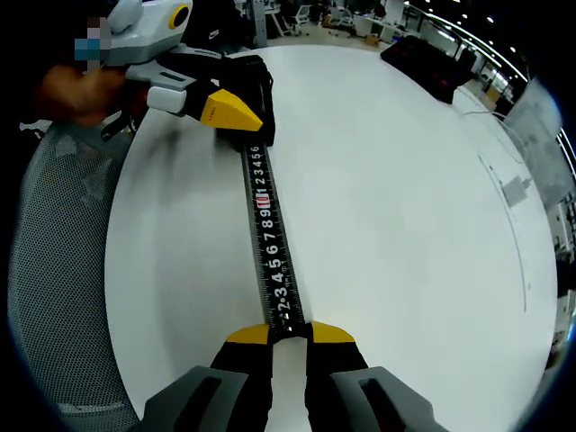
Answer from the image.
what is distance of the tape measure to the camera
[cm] 11.7 cm.
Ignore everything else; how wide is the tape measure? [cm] 2.3 cm.
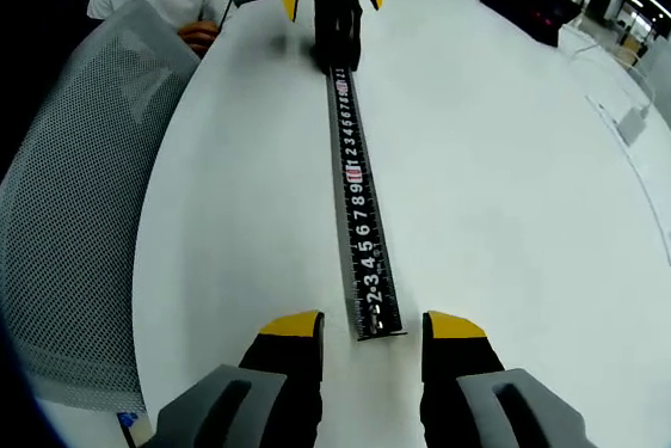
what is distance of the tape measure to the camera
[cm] 12.8 cm.
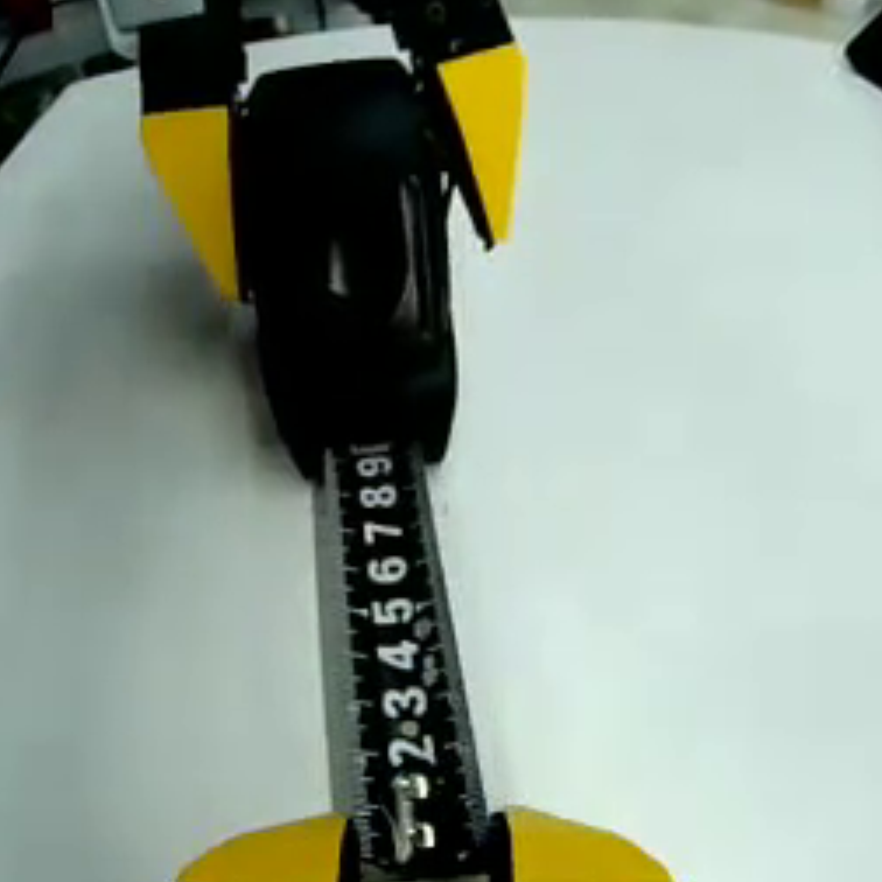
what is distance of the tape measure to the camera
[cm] 12.4 cm.
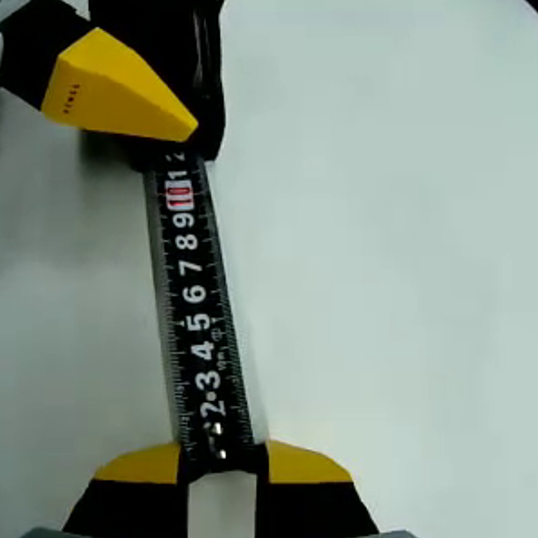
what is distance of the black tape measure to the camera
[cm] 12.0 cm.
